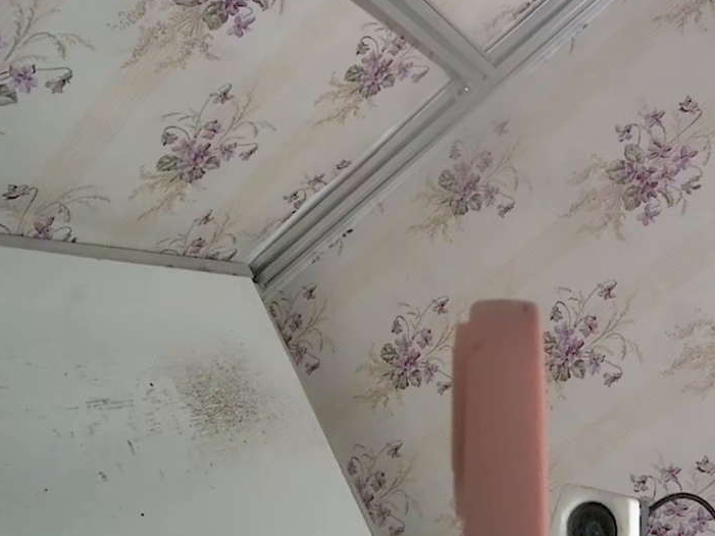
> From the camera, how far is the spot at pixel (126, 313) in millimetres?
742
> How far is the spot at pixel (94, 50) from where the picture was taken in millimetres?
629
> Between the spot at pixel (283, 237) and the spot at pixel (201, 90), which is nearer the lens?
spot at pixel (201, 90)
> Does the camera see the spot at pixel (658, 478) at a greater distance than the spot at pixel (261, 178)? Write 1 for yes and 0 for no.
0
